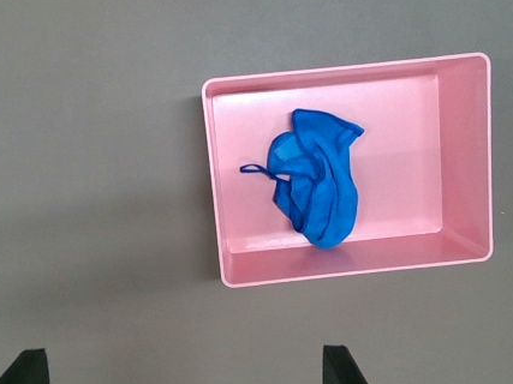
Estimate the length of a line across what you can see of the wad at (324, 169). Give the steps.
Real size ≈ 14.7 cm
Edge pixels: (284, 213), (362, 128)
Size in pixels = √((362 − 284)² + (213 − 128)²) = 115 px
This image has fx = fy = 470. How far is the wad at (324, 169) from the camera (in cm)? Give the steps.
Depth = focal length × real size / size in pixels = 470 × 14.7 / 115 = 60.1 cm
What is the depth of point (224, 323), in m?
0.658
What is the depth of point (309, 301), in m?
0.654
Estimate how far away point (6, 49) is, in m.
0.596
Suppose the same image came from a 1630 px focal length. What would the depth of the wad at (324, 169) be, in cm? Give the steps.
Depth = focal length × real size / size in pixels = 1630 × 14.7 / 115 = 208.4 cm
